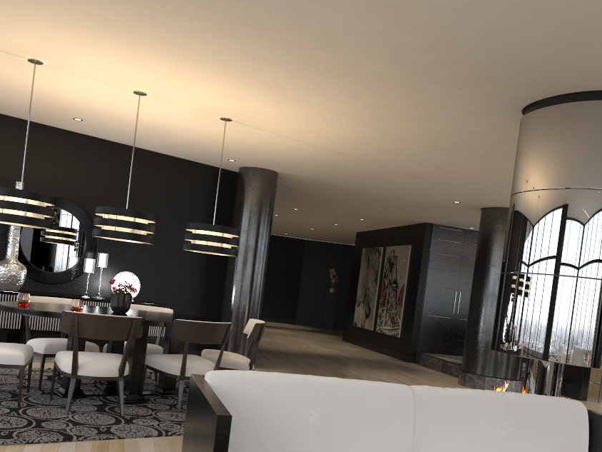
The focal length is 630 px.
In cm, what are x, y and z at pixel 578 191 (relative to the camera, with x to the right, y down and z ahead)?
(187, -22, 433)

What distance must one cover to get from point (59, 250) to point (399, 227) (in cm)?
768

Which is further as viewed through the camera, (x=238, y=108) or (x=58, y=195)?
(x=58, y=195)

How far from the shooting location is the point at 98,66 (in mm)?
5171

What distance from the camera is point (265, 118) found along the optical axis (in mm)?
6132

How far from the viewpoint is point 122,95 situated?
5920 millimetres

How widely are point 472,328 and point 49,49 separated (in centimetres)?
705

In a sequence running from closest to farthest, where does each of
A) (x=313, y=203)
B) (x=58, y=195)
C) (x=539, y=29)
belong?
(x=539, y=29), (x=58, y=195), (x=313, y=203)

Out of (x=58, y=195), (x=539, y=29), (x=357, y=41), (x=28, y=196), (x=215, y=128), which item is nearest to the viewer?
(x=539, y=29)

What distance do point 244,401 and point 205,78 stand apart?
127 inches

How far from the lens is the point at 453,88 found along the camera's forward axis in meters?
4.67

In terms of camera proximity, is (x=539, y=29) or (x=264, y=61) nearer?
(x=539, y=29)

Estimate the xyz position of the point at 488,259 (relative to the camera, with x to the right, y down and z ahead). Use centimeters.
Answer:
(282, 51, 951)

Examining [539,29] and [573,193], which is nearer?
[539,29]

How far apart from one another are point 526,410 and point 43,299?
15.2 feet

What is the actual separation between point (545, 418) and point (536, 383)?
5.08 ft

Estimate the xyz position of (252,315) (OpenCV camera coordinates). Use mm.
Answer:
(-670, 1228, 8542)

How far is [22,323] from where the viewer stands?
6.80 metres

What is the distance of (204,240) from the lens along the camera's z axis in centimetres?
593

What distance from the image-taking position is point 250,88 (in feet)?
17.2

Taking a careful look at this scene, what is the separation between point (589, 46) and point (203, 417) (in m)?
3.00

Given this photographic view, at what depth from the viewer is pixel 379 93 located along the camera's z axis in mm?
4982

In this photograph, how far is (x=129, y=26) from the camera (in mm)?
4251
